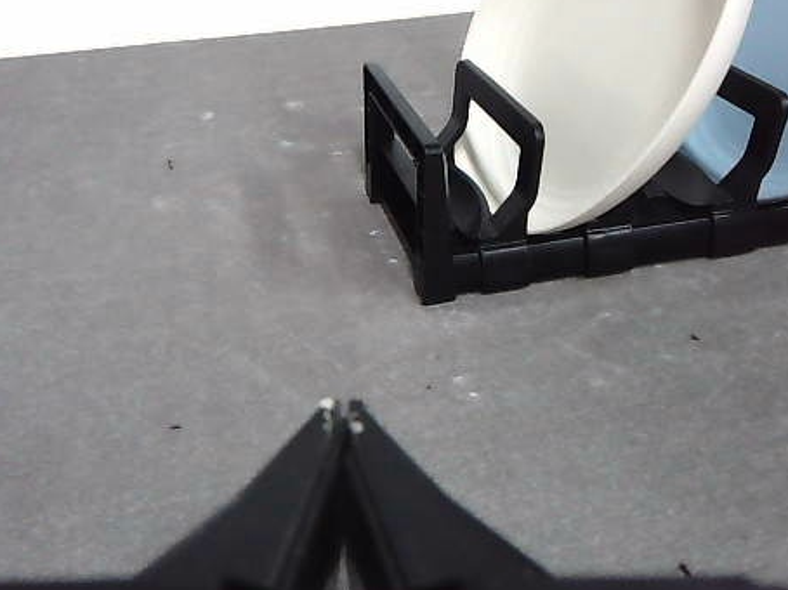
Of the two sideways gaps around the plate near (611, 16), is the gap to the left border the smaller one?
no
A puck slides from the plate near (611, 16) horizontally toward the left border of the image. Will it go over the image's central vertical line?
yes
